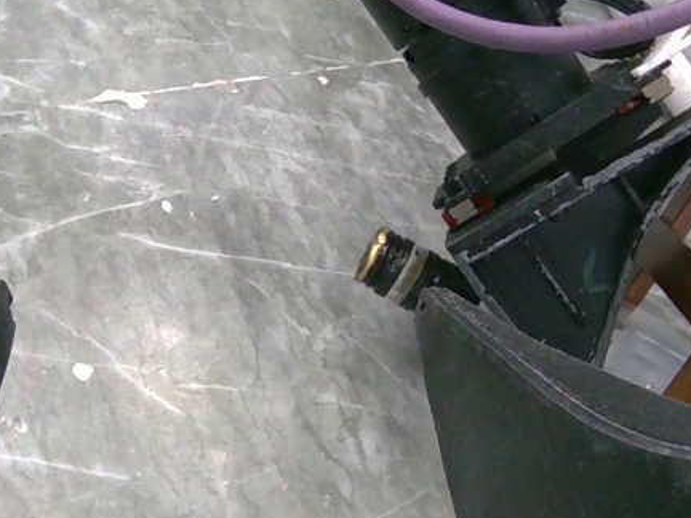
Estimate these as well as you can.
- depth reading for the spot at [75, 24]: 43.6 cm
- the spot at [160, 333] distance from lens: 36.3 cm
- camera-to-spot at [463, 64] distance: 27.7 cm
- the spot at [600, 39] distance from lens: 22.1 cm
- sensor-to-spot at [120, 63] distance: 43.1 cm
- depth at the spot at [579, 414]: 8.6 cm
